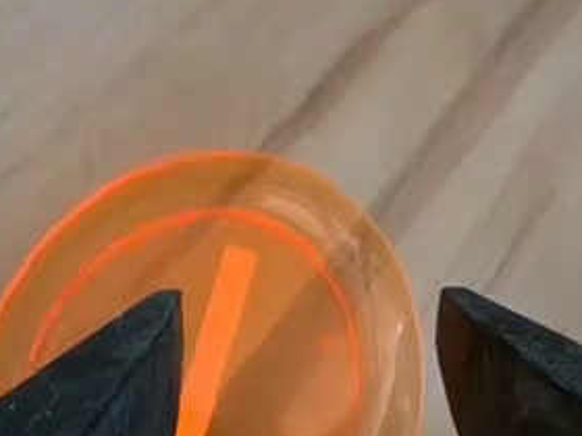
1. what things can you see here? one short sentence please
there's a clear orange plate with an orange strip on a streaky wood-look surface, plus two dark gripper fingers.
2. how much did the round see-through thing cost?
can't tell from the photo
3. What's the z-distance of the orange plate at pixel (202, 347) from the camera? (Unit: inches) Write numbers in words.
eight inches
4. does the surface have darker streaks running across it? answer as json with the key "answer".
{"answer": "yes"}
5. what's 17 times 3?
it's 51
